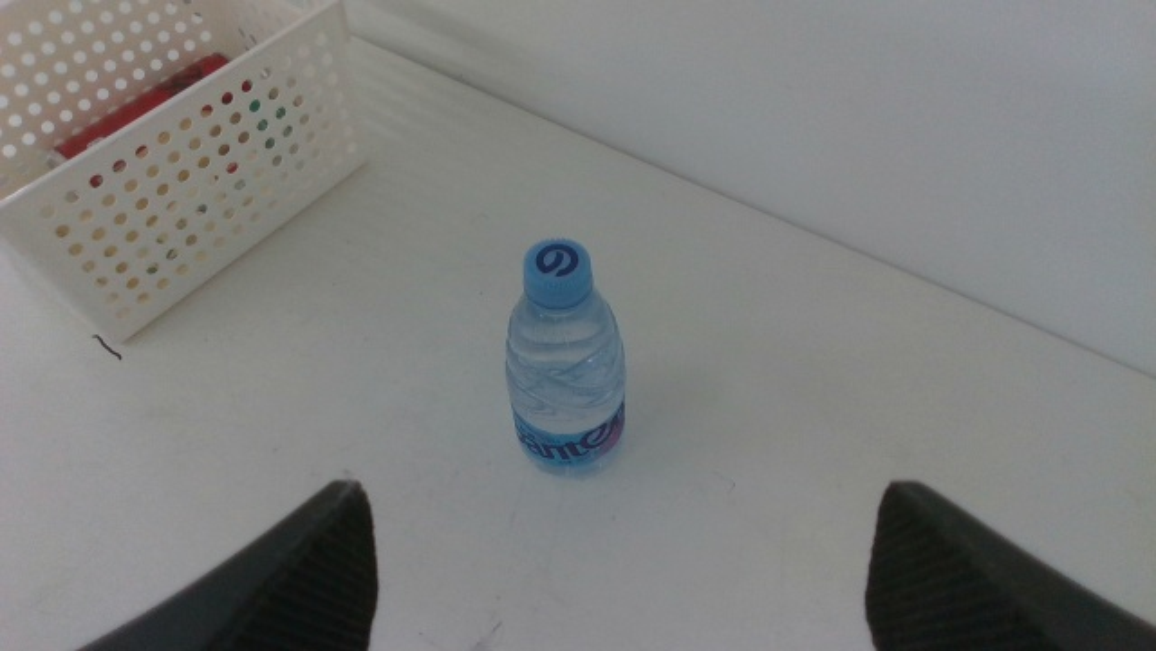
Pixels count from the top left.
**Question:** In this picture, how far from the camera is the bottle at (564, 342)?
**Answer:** 0.397m

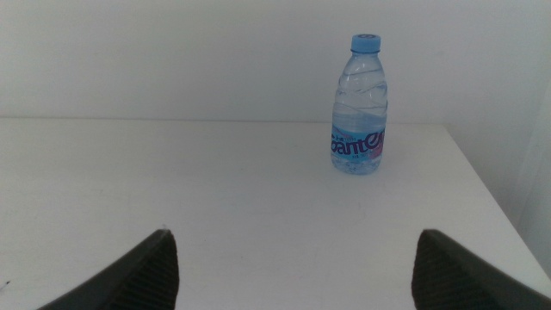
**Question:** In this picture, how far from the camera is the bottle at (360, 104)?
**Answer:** 0.444m

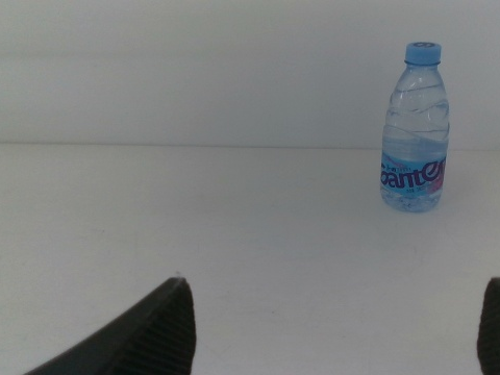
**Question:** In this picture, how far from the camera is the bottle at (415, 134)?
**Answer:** 0.446m

